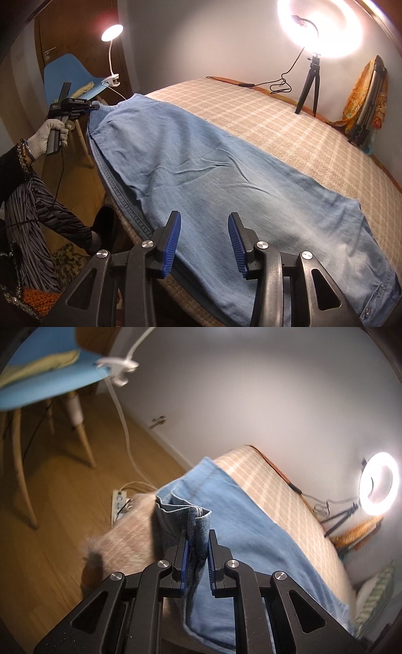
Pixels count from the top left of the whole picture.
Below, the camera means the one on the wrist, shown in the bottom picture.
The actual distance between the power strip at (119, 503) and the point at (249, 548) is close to 443 millimeters.
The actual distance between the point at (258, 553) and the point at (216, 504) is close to 88 millimeters.
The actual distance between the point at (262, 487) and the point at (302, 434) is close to 293 millimeters.
